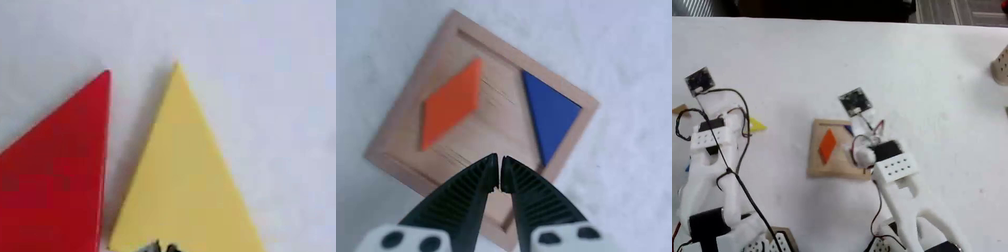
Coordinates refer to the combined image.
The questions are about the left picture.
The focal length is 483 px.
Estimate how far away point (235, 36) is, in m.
0.164
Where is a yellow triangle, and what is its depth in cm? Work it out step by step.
Pixel: (189, 196)
Edge pixels: (110, 246), (237, 188)
Size in the image = sqrt((237 - 110)**2 + (246 - 188)**2) = 140 px
Actual size ~ 4.4 cm
Distance = focal length * actual size / size in the image = 483 * 4.4 / 140 = 15.2 cm
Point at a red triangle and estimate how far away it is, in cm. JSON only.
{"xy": [46, 196], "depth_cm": 14.8}
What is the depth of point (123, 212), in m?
0.150
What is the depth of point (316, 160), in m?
0.167
